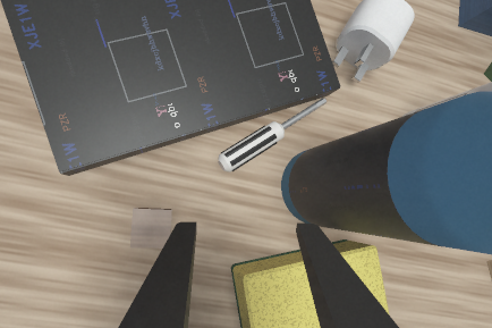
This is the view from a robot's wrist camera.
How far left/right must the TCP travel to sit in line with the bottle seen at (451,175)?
7.1 cm to the right.
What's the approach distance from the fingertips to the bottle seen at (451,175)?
~0.7 cm.
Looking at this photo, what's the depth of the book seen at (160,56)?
~21.1 cm.
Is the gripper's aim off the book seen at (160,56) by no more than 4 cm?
No.
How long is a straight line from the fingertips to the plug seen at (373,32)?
~20.0 cm.
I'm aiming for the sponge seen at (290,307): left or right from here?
Right.
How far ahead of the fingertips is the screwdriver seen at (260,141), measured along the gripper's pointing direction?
~12.2 cm.
